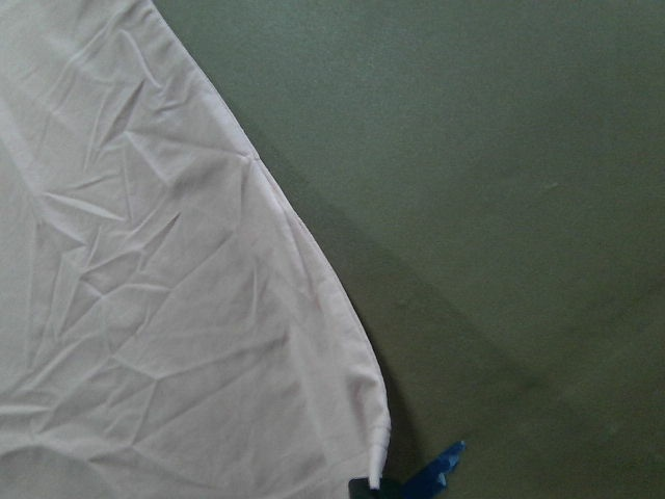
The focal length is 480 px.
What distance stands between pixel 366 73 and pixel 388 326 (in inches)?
4.47

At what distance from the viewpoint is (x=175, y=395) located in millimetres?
218

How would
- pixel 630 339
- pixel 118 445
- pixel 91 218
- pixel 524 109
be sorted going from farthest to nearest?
1. pixel 91 218
2. pixel 118 445
3. pixel 524 109
4. pixel 630 339

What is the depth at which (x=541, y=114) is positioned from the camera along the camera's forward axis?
194 millimetres

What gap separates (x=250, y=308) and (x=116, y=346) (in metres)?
0.072

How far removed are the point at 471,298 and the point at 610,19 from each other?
0.126m

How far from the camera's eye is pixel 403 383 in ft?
0.633

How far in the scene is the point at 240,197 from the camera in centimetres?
22.3

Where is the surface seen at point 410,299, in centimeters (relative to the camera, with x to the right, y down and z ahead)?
(3.2, 2.1, 19.7)

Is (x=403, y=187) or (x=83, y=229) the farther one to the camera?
(x=83, y=229)

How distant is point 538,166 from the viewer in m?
0.192

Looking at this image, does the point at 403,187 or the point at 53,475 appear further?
the point at 53,475

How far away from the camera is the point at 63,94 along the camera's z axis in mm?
261

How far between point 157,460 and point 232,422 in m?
0.041

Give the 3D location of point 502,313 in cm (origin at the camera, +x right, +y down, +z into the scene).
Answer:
(6.6, 2.5, 18.7)

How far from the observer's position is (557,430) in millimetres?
176

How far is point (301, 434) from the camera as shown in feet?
0.656

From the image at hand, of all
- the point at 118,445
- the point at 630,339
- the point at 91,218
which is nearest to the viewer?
the point at 630,339

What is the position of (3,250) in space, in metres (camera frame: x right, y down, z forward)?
(-0.177, 0.001, 0.257)

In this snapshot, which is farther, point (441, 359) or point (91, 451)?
point (91, 451)

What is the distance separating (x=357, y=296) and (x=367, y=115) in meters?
0.080

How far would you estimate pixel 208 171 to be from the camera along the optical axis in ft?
0.755

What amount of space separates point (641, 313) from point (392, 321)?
0.091 meters
